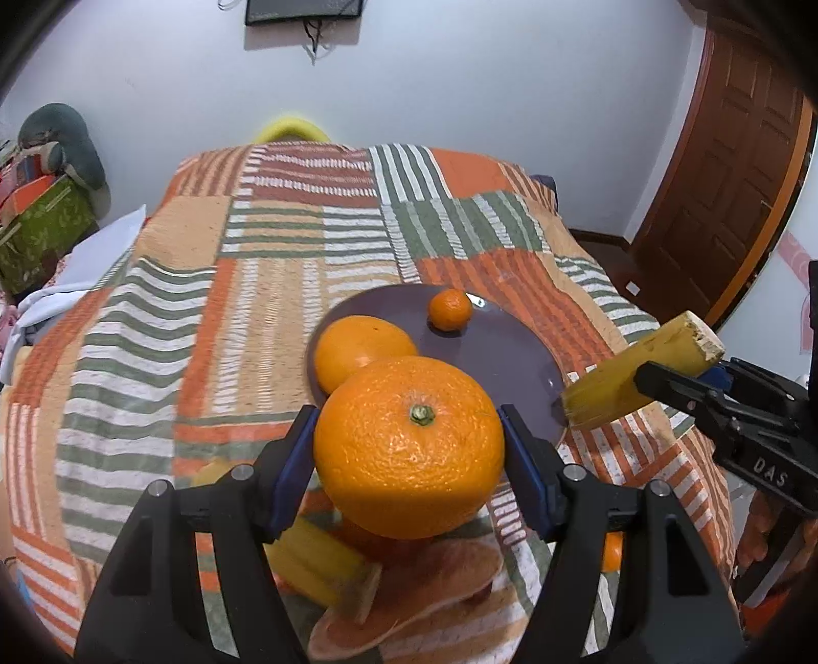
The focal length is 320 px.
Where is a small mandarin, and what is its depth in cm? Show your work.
Position in the image: (450, 309)
Endpoints: (427, 311), (473, 311)
Span in the image = 473 − 427 = 46 px
Real span ≈ 3.8 cm
Depth = focal length × real span / span in the image = 320 × 3.8 / 46 = 26.4 cm
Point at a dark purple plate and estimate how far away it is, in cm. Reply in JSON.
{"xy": [501, 353], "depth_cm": 25.2}
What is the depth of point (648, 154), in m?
1.29
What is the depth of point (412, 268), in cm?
33.7
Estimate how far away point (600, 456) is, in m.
0.20
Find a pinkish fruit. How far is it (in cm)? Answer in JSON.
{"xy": [409, 588], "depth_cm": 11.0}
